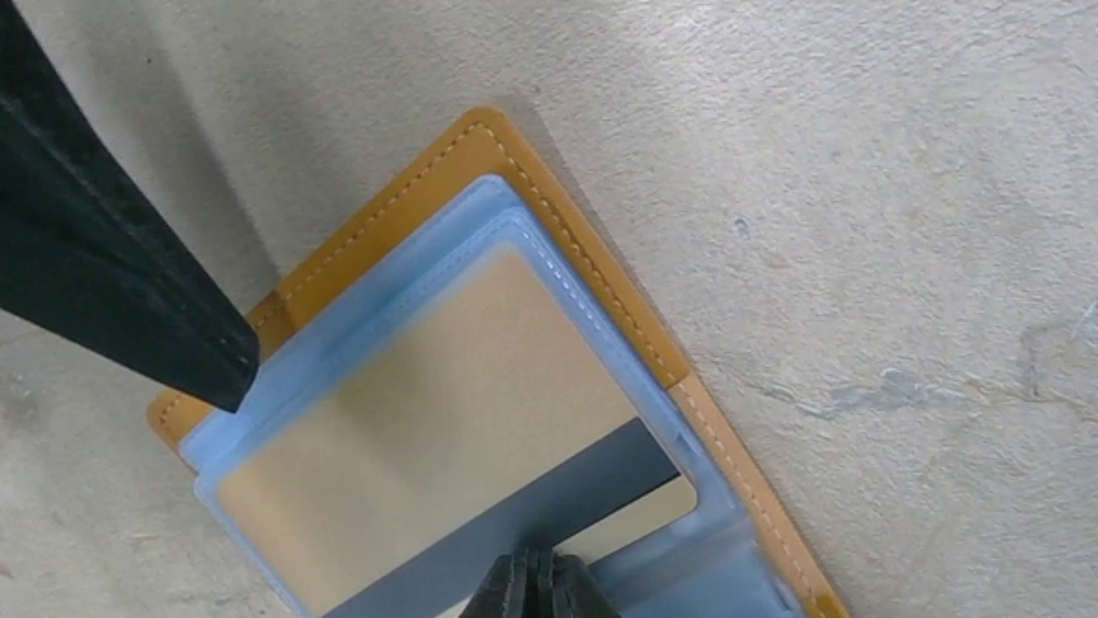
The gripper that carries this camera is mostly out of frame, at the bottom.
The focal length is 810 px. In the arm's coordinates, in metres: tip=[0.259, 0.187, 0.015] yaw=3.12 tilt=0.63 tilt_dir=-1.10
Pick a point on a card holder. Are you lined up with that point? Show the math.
Card holder: pixel (475, 419)
Going straight down, the gripper lands at: (560, 563)
Error right in the image ≈ -0.013 m
Error up in the image ≈ 0.031 m
Image right, in the arm's axes = (cos(yaw), sin(yaw)) = (cos(3.12), sin(3.12)) = (-1.000, 0.022)
Image up, in the arm's axes = (-sin(yaw), cos(yaw)) = (-0.022, -1.000)
Move = error right × image right + error up × image up = -0.013 × (-1.000, 0.022) + 0.031 × (-0.022, -1.000) = (0.012, -0.031) m
Target = tip + move = (0.259, 0.187) + (0.012, -0.031) = (0.271, 0.156) m
Distance to move = √(0.012² + (-0.031)²) = 0.033 m
Lined up (within 0.02 m)? 0.033 ≥ 0.02, so no
